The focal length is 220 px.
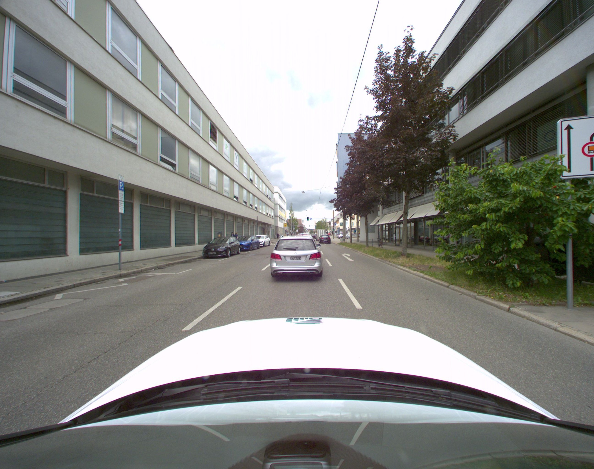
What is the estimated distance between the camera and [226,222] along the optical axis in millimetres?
26514

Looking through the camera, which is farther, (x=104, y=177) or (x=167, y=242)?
(x=167, y=242)

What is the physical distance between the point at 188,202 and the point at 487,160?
18.1 meters

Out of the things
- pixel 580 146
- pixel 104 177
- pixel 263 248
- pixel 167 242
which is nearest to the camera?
pixel 580 146

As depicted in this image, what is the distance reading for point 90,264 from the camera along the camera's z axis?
32.8 feet

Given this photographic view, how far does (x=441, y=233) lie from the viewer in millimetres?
6701

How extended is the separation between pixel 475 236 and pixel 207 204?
19.2m

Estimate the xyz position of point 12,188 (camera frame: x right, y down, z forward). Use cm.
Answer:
(-962, -148, 742)

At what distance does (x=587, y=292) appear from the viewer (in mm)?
4809

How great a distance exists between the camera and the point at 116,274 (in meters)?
8.58

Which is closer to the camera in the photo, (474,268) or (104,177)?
(474,268)

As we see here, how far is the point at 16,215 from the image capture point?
24.8 ft

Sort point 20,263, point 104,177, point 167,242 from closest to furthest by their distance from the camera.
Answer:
point 20,263 → point 104,177 → point 167,242

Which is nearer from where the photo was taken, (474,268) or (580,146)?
(580,146)

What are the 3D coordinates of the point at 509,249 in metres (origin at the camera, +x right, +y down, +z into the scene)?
(5.30, 0.40, 5.66)

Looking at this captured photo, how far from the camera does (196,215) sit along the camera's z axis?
64.0 feet

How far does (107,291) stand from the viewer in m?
6.41

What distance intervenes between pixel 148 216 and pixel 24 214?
6.10 meters

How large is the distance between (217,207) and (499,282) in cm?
2104

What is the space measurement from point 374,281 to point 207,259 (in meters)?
11.3

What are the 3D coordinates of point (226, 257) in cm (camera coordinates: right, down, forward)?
(-507, 161, 1521)

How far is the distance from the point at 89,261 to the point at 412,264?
14626 mm

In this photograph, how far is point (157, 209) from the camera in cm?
1449
